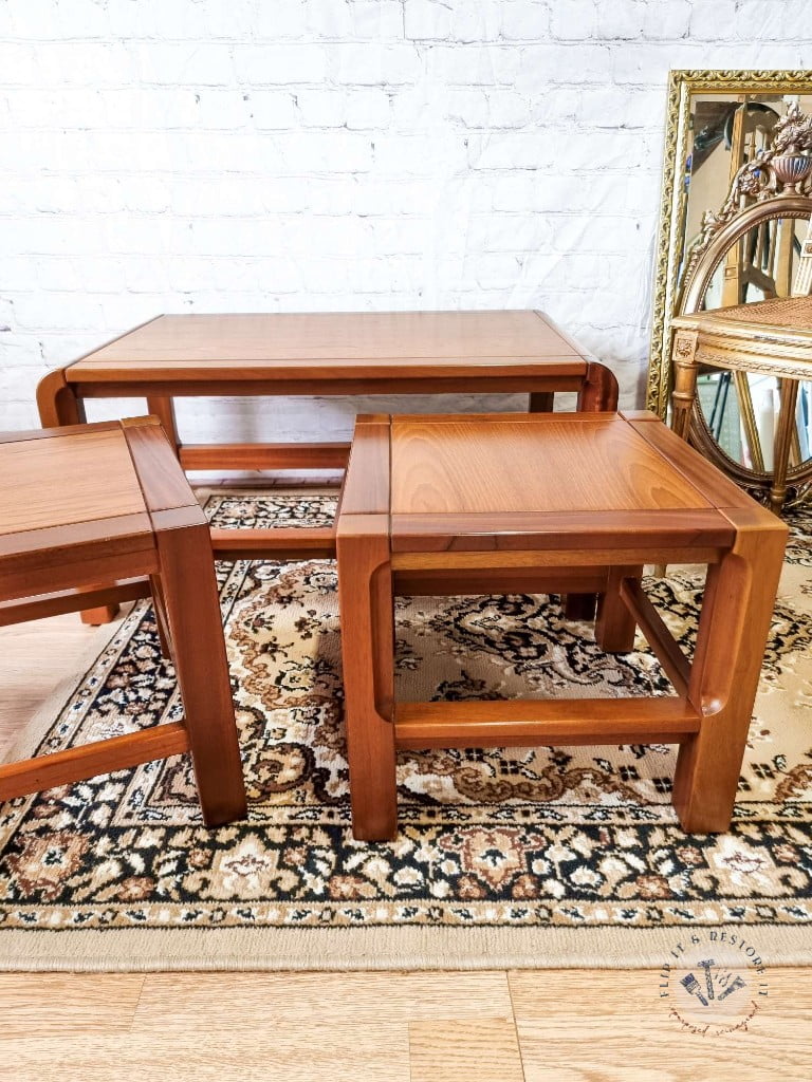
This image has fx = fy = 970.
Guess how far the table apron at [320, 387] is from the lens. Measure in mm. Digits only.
1426
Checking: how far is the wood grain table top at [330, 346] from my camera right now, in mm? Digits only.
1533
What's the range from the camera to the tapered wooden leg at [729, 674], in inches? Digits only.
41.5
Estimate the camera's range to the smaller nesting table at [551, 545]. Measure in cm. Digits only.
100.0
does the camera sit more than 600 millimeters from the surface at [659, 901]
Yes.
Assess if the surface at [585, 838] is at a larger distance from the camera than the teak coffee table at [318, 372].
No.
